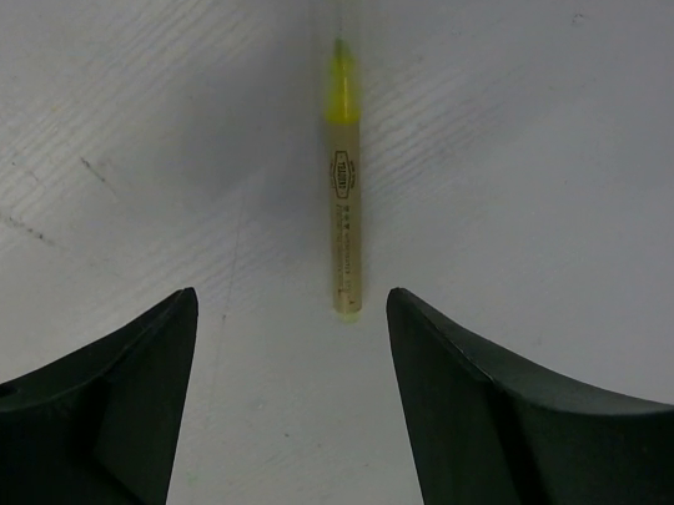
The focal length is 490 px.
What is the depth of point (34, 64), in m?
0.160
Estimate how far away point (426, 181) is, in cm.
18.3
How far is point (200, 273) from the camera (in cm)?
19.4
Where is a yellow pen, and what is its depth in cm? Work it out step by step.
Position in the image: (342, 111)
Opposite edges: (329, 158), (359, 158)
Size in pixels = 359 - 329 = 30 px
Actual size: about 1.1 cm
Distance from the camera = focal length * actual size / size in pixels = 490 * 1.1 / 30 = 18.0 cm
